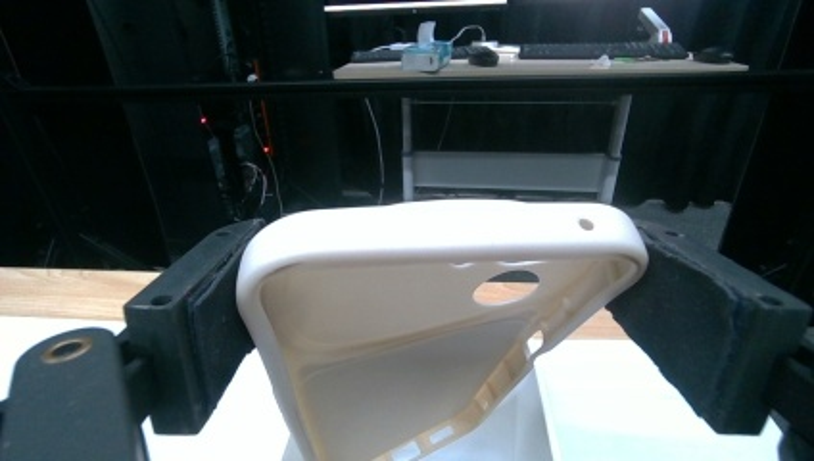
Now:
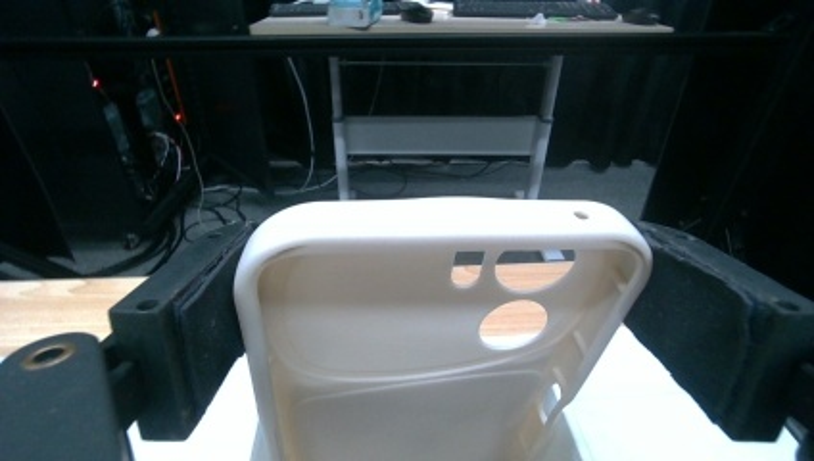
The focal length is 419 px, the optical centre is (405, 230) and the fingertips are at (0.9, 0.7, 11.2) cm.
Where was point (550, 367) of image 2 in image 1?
[536, 319]
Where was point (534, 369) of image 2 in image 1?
[522, 320]
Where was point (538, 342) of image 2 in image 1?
[527, 299]
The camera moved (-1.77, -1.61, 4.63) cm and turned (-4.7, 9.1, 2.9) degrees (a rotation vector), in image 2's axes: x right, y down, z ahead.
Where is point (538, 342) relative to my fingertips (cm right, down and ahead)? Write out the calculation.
Match in image 1: (527, 299)
Lens distortion: small
Corrected for the turn = (527, 299) rotated by (4.7, -9.1, -2.9) degrees = (459, 258)
Shift in y = 258 - 342 = -84 px
Pixels from centre = 258 - 230 = 28 px
Depth = (focal length * move down - pixels from centre * move ahead) / shift = (419 * (-1.61) - 28 * 4.63) / (-84) = (-674.59 - 129.64) / (-84) = -804.23 / (-84) = 9.6 cm
Right of the camera = (x - centre x) * depth / focal length = (538 - 405) * 9.6 / 419 = 3.0 cm
Down from the camera = (y - centre y) * depth / focal length = (342 - 230) * 9.6 / 419 = 2.6 cm
Offset = (right, down, depth) - fingertips = (3.0, 2.6, 9.6) - (0.9, 0.7, 11.2) = (2.1, 1.9, -1.6) cm
Between the fingers? maybe
